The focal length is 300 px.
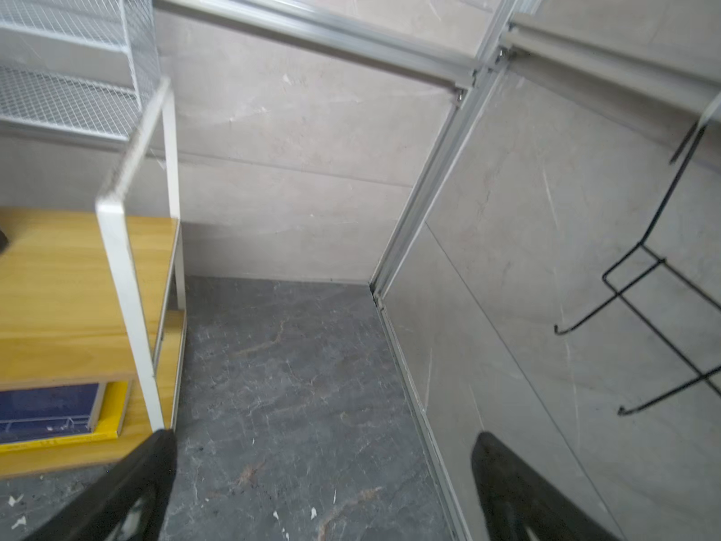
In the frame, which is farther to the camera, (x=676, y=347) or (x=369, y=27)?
(x=369, y=27)

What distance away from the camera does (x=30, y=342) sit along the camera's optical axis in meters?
0.209

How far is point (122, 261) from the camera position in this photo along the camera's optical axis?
145 mm

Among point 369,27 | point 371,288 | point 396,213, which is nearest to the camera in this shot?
point 369,27

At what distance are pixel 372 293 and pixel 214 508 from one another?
0.461 m

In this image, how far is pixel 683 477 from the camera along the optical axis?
0.282 m

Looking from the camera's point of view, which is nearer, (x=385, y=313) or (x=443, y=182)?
(x=443, y=182)

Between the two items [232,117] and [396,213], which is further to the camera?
[396,213]

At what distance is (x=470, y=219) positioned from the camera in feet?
1.691

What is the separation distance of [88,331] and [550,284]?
0.483 m

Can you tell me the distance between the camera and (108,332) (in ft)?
0.771

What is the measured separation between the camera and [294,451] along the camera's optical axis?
0.418 m

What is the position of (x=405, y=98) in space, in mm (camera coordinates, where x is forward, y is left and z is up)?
(478, -66, 248)

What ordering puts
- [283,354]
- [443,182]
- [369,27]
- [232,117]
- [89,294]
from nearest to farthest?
1. [89,294]
2. [369,27]
3. [232,117]
4. [283,354]
5. [443,182]

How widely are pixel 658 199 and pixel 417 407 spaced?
399mm

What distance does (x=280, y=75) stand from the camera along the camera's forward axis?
1.336 feet

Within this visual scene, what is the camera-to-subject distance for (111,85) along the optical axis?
1.164 feet

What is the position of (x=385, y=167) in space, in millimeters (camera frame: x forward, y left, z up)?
(547, -40, 171)

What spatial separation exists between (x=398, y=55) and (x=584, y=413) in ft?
1.491

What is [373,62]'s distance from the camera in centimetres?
43.2

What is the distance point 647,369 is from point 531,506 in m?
0.321

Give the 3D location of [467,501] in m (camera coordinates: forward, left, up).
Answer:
(0.458, -0.150, -0.311)

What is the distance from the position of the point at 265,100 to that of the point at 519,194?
372 mm
